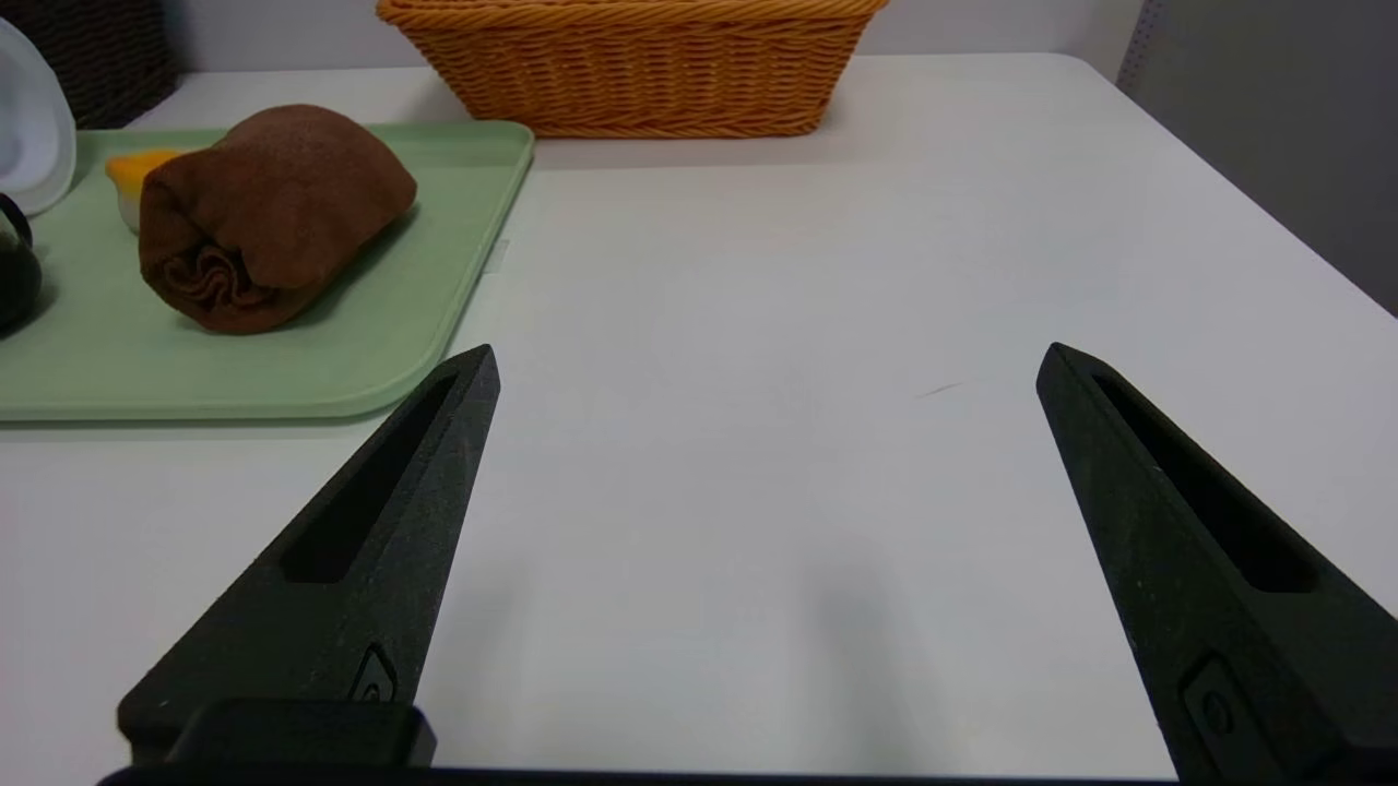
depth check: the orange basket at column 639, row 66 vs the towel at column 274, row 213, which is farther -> That would be the orange basket.
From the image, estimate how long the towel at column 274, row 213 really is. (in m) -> 0.113 m.
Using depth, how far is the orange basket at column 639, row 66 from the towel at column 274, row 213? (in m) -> Straight line: 0.221 m.
